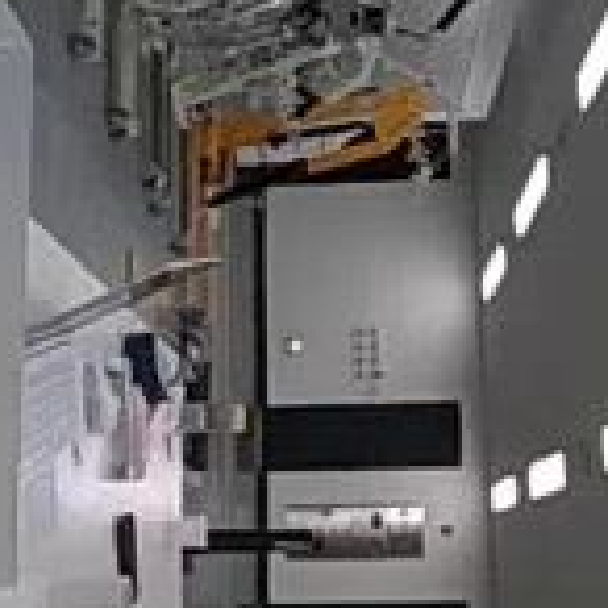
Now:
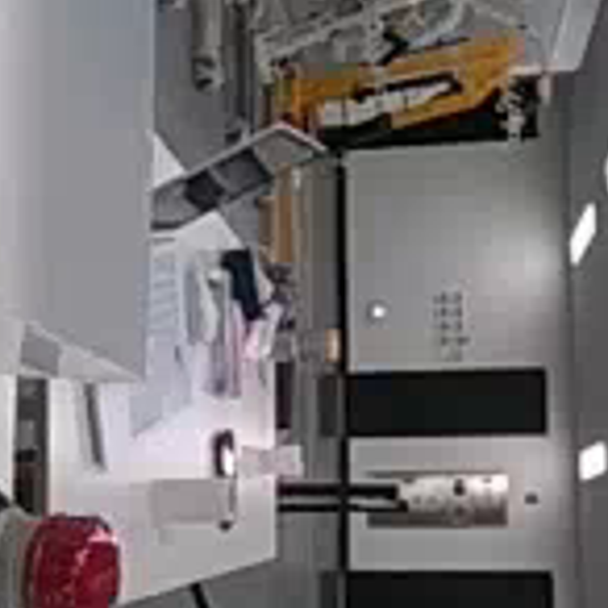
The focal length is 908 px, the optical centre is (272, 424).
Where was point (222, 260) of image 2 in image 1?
[124, 347]
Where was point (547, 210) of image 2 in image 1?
[459, 252]
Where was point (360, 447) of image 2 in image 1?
[277, 481]
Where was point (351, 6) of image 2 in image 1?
[265, 58]
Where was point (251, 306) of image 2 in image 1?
[154, 389]
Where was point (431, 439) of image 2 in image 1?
[345, 472]
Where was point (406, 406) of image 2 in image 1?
[323, 440]
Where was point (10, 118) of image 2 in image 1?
out of view
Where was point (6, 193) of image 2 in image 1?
out of view
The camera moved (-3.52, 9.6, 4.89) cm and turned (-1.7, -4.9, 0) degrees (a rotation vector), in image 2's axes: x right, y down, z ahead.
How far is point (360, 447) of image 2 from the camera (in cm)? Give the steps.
In image 1: (277, 481)
Lens distortion: small
Without the rotation = (277, 481) rotated by (1.7, 4.9, 0) degrees = (355, 454)
Disparity in y = 454 − 447 = 7 px, too small to triangulate
Estimated depth ≈ 1053.9 cm
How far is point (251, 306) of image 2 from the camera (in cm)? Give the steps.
In image 1: (154, 389)
Lens distortion: small
Without the rotation = (154, 389) rotated by (1.7, 4.9, 0) degrees = (232, 362)
Disparity in y = 362 − 306 = 56 px
Pixels from centre = 362 − 424 = -62 px
Depth = (focal length × move down − pixels from centre × move ahead) ÷ disparity = (908 × 9.6 − (-62) × 4.89) ÷ 56 = (8716.8 − (-303.18)) ÷ 56 = 9019.98 ÷ 56 = 161.1 cm
